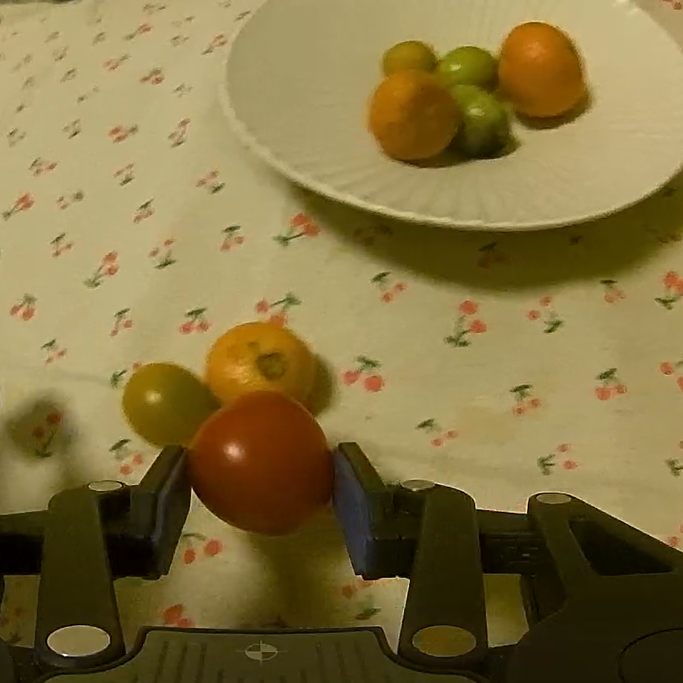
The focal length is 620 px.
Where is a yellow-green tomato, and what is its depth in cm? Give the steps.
Pixel: (167, 401)
Endpoints: (137, 435), (190, 371)
Size in pixels = sqrt((190 - 137)^2 + (435 - 371)^2) = 83 px
True size: about 2.8 cm
Distance from the camera = focal length * true size / size in pixels = 620 * 2.8 / 83 = 20.9 cm
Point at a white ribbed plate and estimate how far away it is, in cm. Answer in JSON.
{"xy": [305, 8], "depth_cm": 29.8}
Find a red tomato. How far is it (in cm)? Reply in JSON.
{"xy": [260, 461], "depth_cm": 13.1}
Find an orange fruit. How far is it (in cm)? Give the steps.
Pixel: (260, 363)
Endpoints: (206, 361), (319, 366)
Size in pixels = sqrt((319 - 206)^2 + (366 - 361)^2) = 113 px
True size: about 3.8 cm
Distance from the camera = focal length * true size / size in pixels = 620 * 3.8 / 113 = 20.8 cm
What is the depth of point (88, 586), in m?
0.068
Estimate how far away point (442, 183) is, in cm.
23.1
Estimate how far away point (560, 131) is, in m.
0.250
